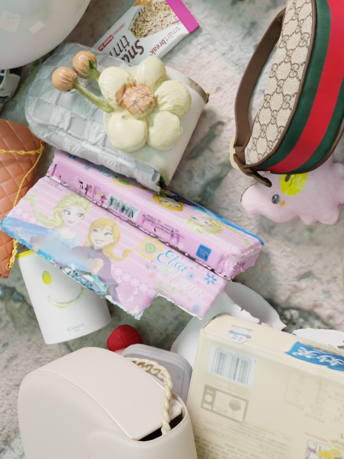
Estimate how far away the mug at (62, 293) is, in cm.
66.4
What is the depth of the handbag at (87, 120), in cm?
57.3
